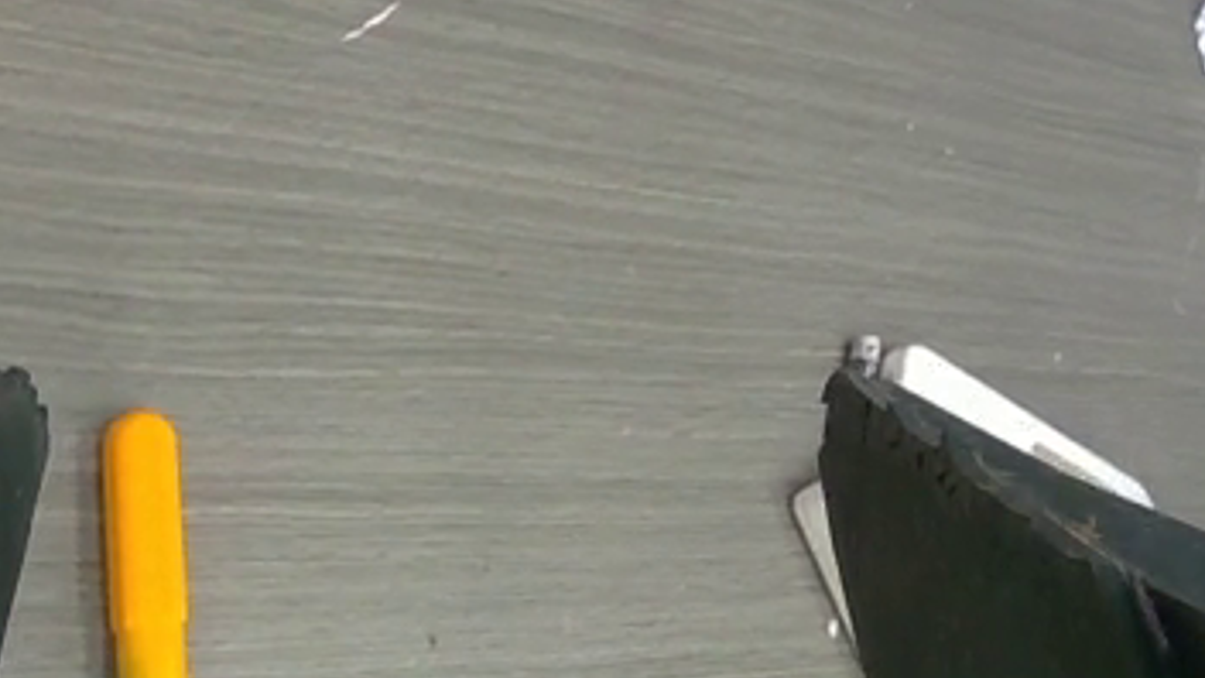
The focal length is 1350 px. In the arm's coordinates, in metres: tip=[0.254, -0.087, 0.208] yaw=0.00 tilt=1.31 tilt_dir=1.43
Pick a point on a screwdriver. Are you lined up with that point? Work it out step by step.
Screwdriver: at (148, 556)
Where the gripper would land, going straight down: (19, 605)
Gap right in the picture ≈ 0.024 m
Gap up in the picture ≈ 0.010 m
Picture right, in the arm's axes = (cos(yaw), sin(yaw)) = (cos(0.00), sin(0.00)) = (1.000, 0.000)
Picture up, in the arm's axes = (-sin(yaw), cos(yaw)) = (0.000, 1.000)
Move = gap right · picture right + gap up · picture up = 0.024 · (1.000, 0.000) + 0.010 · (0.000, 1.000) = (0.024, 0.010) m
Target = tip + move = (0.254, -0.087) + (0.024, 0.010) = (0.278, -0.077) m
Distance to move = √(0.024² + 0.010²) = 0.026 m
Lined up (within 0.02 m)? 0.026 ≥ 0.02, so no
